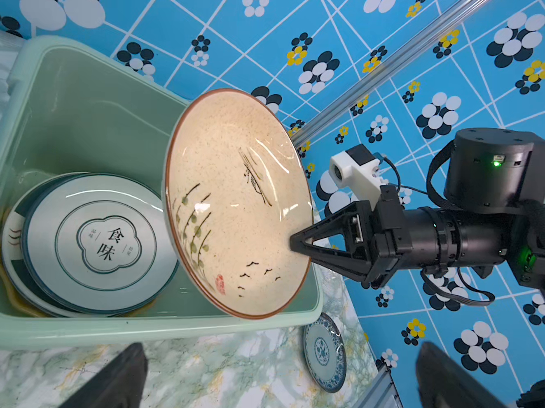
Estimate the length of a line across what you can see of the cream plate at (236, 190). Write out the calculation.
Physical size ≈ 17.0 cm
Edges: (206, 93), (268, 316)
Apparent size = √((268 - 206)² + (316 - 93)²) = 231 px
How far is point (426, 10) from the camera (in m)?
0.732
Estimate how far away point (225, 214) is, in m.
0.234
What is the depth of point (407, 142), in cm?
80.7
